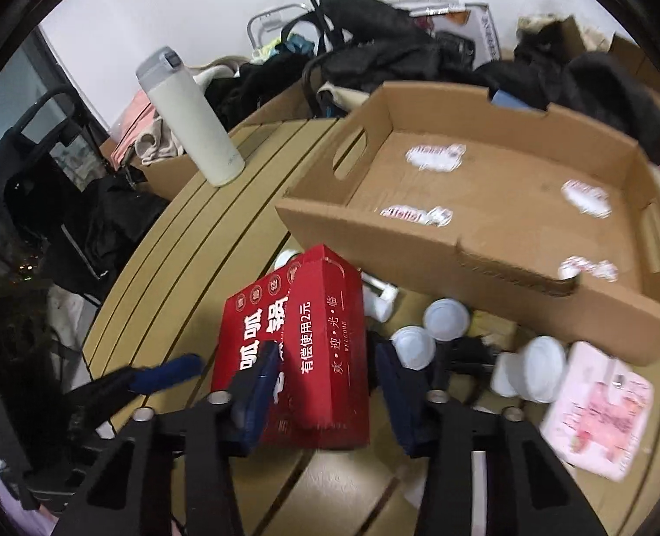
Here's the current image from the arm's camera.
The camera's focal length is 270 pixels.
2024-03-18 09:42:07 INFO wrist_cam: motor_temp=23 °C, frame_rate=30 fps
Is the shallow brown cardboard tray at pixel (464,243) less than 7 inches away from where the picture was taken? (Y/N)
Y
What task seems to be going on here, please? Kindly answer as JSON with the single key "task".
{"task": "picking up or handling a red box on a table with a gripper"}
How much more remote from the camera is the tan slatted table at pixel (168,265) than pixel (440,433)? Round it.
9 inches
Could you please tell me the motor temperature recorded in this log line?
23 °C
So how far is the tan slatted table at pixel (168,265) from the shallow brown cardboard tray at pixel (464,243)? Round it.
13 inches
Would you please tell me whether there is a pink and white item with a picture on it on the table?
Yes, there is a pink and white item with a picture on it on the right side of the table.
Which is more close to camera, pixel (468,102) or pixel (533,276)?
pixel (533,276)
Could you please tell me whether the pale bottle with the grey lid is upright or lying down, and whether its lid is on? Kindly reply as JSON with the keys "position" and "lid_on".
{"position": "upright", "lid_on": true}
